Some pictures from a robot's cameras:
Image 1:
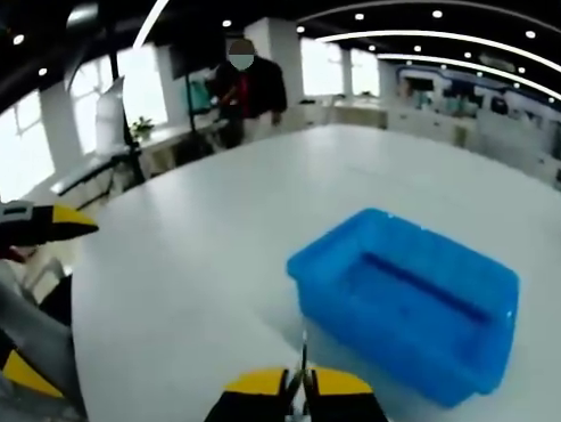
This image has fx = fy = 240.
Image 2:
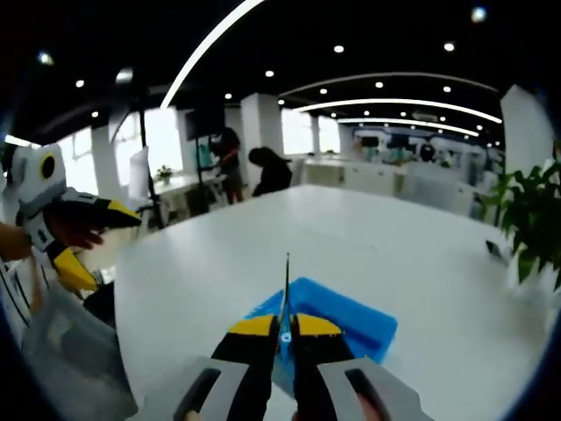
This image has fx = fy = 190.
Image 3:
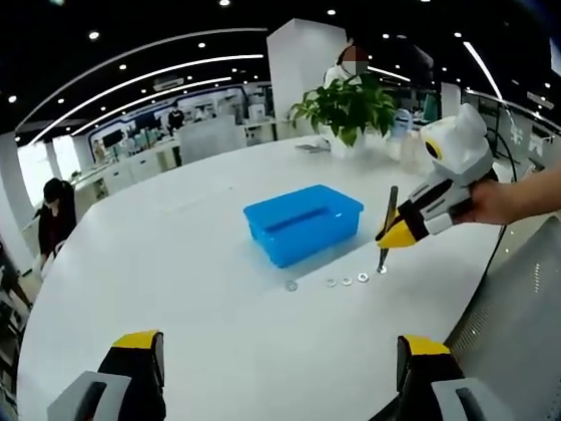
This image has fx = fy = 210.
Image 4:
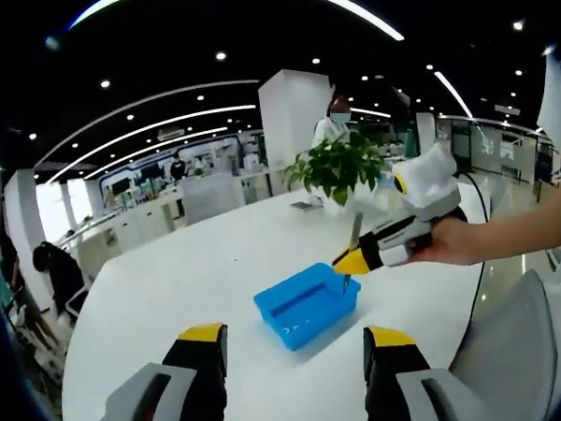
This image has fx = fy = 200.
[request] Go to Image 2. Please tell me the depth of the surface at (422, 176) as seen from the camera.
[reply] About 45.4 in.
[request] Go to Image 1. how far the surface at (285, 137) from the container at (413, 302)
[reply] About 31.9 in.
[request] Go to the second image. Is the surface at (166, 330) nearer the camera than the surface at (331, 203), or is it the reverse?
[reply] The surface at (166, 330).
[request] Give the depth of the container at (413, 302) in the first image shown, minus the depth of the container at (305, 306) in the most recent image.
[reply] -6.8 in.
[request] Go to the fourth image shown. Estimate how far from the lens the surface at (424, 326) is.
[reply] About 9.2 in.
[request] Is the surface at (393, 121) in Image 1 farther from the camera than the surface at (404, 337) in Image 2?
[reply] Yep.
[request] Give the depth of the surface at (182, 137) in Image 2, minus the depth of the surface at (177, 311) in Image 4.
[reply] 128.2 in.
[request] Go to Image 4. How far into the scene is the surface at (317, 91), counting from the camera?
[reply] About 112.9 in.
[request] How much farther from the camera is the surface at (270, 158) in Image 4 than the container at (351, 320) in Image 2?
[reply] 133.7 in.
